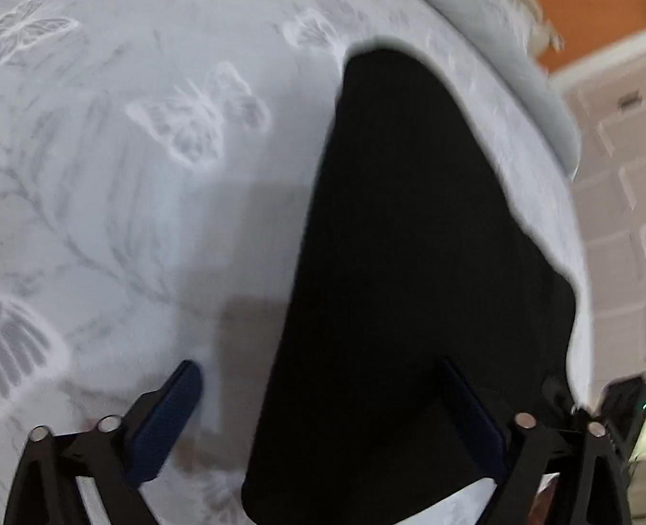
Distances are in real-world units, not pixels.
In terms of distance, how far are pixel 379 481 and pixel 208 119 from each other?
0.631ft

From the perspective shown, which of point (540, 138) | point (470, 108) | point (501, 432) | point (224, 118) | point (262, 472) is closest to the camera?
point (501, 432)

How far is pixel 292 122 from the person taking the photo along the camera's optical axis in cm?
16.2

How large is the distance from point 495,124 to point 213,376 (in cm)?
53.4

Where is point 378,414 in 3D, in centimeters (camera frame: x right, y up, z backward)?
(2.3, -6.1, -10.6)

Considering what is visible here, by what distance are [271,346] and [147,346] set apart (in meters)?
0.05

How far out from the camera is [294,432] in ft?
0.33

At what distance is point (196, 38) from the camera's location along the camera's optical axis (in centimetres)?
13.9

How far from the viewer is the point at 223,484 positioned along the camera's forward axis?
9.4 centimetres

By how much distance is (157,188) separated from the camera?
0.367 ft

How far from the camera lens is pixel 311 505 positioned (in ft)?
0.31

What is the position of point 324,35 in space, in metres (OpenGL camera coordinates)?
(0.003, 0.207, -0.210)

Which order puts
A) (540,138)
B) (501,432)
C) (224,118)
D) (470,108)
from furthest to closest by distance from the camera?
(540,138), (470,108), (224,118), (501,432)

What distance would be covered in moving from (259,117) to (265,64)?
5.2cm

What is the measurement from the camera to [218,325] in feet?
0.37

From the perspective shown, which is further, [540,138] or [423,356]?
[540,138]

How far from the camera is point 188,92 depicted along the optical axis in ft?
0.42

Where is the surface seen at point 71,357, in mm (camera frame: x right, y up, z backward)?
(-95, -35, -77)

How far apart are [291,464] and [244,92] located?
191 millimetres

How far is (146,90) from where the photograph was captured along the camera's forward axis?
116mm

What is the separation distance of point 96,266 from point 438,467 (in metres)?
0.17

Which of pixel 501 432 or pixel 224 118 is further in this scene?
pixel 224 118

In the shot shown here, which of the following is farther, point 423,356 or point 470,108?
point 470,108
